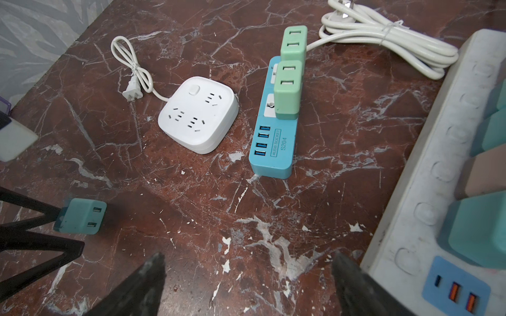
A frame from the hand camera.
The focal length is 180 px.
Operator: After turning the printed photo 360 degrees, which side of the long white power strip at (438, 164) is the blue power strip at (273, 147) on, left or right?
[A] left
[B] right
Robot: [A] left
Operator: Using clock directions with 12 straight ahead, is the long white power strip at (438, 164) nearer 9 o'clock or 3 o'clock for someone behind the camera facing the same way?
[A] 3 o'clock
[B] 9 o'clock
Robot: [A] 3 o'clock
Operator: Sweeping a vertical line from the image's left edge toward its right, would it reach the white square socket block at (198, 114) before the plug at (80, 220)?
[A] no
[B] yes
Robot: [A] no
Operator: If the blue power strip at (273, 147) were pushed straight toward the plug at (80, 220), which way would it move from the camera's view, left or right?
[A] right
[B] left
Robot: [B] left
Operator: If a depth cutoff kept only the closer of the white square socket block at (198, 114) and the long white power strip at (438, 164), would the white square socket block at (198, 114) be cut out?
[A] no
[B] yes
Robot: [B] yes
